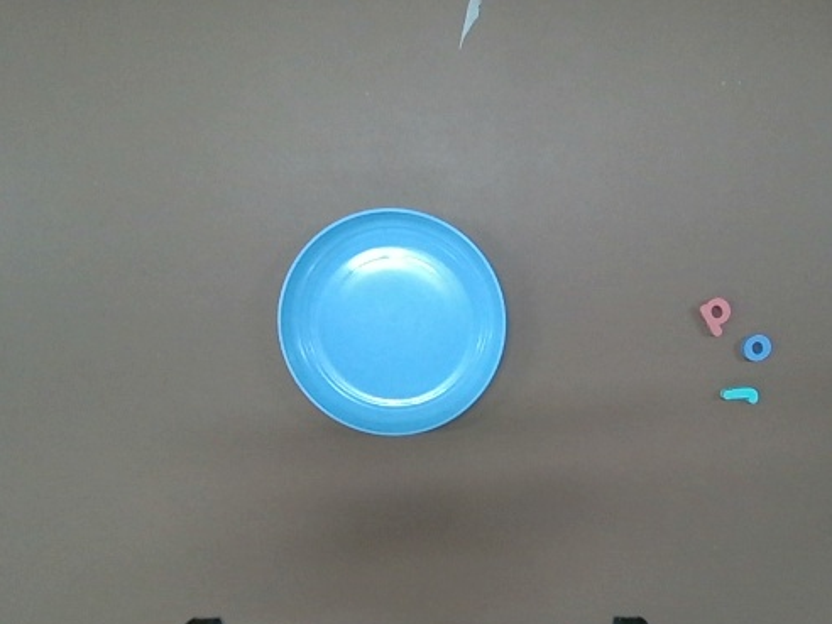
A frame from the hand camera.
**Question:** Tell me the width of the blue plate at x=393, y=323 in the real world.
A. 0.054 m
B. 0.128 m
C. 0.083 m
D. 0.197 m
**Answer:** D.

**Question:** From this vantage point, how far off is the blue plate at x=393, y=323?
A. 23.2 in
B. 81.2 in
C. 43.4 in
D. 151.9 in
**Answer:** A.

